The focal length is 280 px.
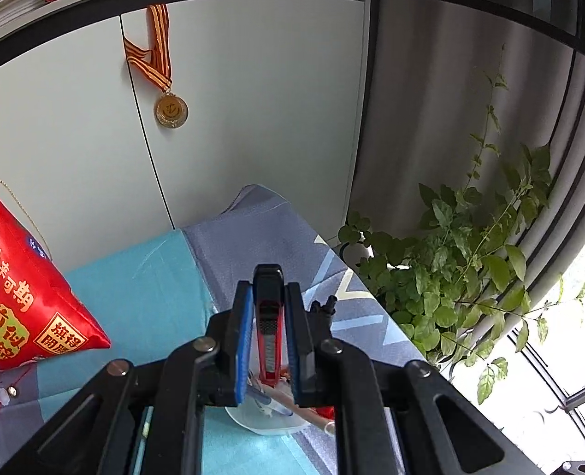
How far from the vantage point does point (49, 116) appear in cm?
30.3

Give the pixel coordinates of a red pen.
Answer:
(269, 333)

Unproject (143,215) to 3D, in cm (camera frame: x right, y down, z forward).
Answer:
(-31.4, -4.4, 53.9)

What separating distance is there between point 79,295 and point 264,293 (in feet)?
1.034

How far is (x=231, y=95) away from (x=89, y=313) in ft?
1.447

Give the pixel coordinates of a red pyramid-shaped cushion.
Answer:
(14, 296)

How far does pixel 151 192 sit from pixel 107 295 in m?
0.285

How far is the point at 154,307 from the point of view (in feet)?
0.942

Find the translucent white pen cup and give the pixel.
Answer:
(266,420)

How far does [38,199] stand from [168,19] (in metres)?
0.405

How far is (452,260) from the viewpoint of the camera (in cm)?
46.0

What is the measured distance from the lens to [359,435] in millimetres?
49

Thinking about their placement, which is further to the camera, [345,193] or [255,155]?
[345,193]

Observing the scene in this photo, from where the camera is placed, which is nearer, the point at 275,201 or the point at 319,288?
the point at 319,288

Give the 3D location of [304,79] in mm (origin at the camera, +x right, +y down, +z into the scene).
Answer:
(29, -336, 537)

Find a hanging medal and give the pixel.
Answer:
(171, 109)

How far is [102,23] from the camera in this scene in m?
0.266

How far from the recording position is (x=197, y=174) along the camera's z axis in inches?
21.78

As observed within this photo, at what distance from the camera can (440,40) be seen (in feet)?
1.440

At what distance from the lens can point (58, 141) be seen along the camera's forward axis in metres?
0.340
